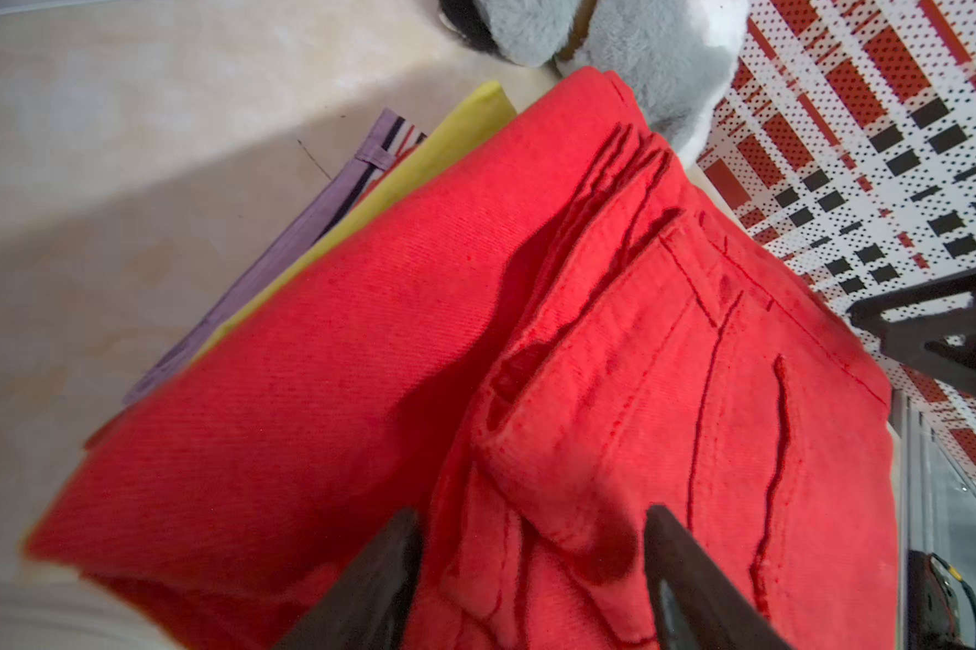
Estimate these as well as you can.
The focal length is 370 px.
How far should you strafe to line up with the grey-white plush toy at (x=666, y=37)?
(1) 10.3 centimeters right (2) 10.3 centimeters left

1

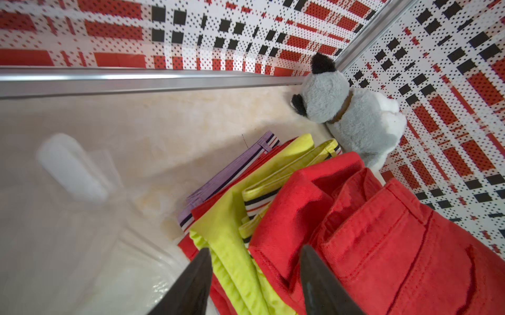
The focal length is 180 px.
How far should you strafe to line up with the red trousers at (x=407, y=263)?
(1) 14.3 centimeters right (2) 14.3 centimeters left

1

